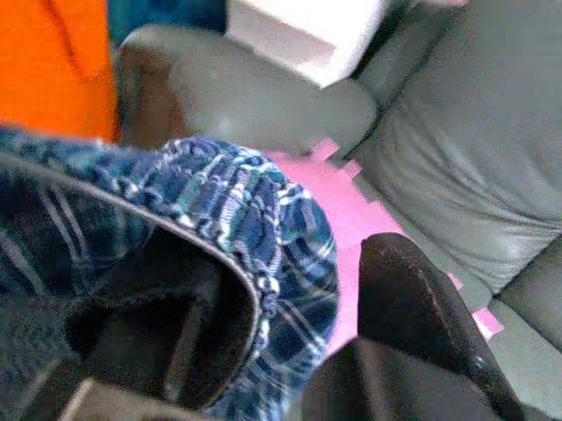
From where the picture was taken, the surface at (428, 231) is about 59.4cm away.
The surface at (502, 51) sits 56.4cm from the camera.
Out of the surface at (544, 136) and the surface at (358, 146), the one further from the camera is the surface at (358, 146).
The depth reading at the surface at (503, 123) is 57.5cm.
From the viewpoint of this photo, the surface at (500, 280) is 54.7cm away.
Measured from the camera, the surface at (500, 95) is 57.2cm away.
